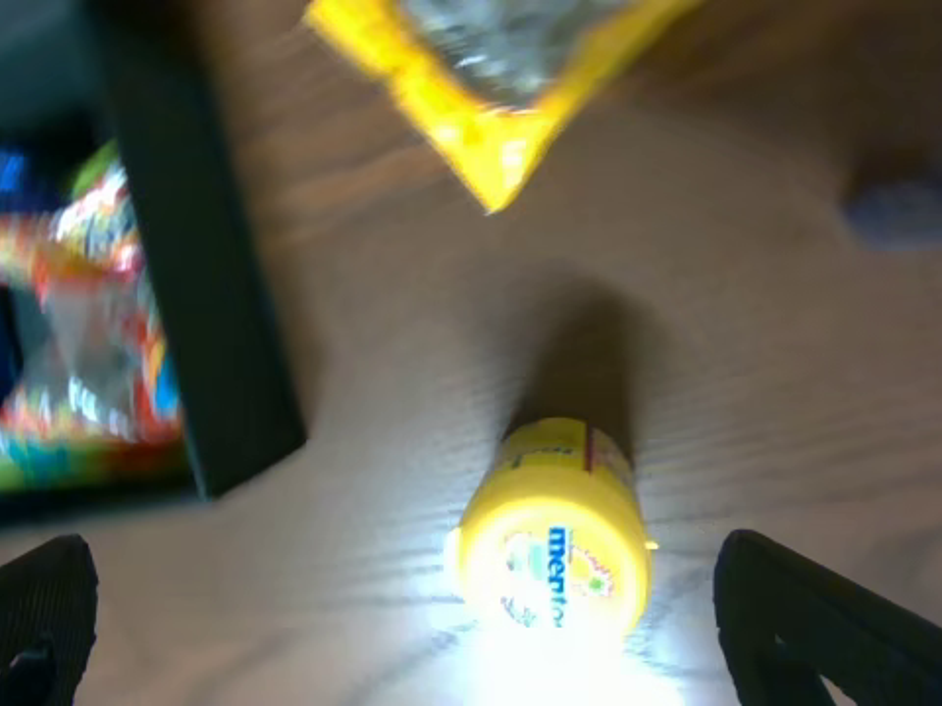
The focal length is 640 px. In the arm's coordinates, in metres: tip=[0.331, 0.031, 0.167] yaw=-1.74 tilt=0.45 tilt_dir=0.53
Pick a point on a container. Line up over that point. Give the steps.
Container: at (550, 540)
Going straight down, the gripper lands at: (523, 397)
Gap right in the image: about 0.017 m
Gap up in the image: about -0.023 m
Image right, in the arm's axes = (cos(yaw), sin(yaw)) = (cos(-1.74), sin(-1.74)) = (-0.168, -0.986)
Image up, in the arm's axes = (-sin(yaw), cos(yaw)) = (0.986, -0.168)
Move = gap right * image right + gap up * image up = 0.017 * (-0.168, -0.986) + (-0.023) * (0.986, -0.168) = (-0.026, -0.013) m
Goal = tip + move = (0.331, 0.031) + (-0.026, -0.013) = (0.305, 0.018) m
Distance to move = sqrt((-0.026)^2 + (-0.013)^2) = 0.029 m
Lined up to begin with (within 0.02 m)? 0.029 >= 0.02, so no
